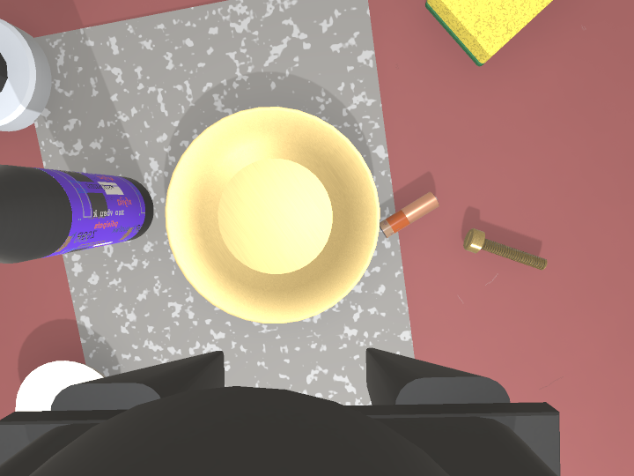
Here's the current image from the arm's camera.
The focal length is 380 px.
Seen from the camera, the bolt located at (500, 249) lies at a depth of 31.2 cm.
Of the plate located at (272, 215) and the bottle located at (67, 211), the one sitting further away is the plate.
The real-world distance between the plate located at (272, 215) and the bolt located at (500, 249) is approximately 19.0 cm.
The depth of the battery located at (409, 214) is 31.1 cm.
Along the camera's viewing axis, the point at (622, 249) is 32.0 cm out.
In the real scene, the point at (615, 119) and the battery located at (409, 214) are separated by 18.4 cm, point to point.
